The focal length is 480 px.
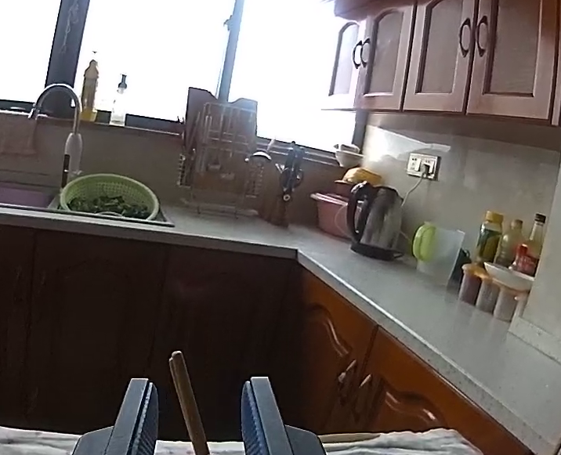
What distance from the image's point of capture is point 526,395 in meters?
0.667

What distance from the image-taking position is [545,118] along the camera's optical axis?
3.046 ft

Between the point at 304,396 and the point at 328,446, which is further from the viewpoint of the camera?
the point at 304,396

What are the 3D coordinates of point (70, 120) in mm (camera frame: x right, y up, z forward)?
(-739, 401, 1600)

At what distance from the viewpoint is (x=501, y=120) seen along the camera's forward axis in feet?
3.645

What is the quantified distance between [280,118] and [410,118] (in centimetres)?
57.6

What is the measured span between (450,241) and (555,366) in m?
0.560

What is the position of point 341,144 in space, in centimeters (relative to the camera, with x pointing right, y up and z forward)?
(27.0, 36.1, 208.7)

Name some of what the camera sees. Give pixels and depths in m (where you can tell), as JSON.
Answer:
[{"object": "kettle", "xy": [378, 222], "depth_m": 1.536}, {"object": "green colander", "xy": [108, 202]}]

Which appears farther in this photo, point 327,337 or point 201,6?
point 201,6

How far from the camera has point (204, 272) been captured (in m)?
1.309

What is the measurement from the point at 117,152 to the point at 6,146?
1.374 feet

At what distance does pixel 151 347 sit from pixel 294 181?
0.776m

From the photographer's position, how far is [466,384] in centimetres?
70.0

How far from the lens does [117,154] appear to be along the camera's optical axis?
1.691m

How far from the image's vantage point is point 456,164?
5.301 ft

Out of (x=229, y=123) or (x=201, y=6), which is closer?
(x=229, y=123)

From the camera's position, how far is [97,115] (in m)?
1.689
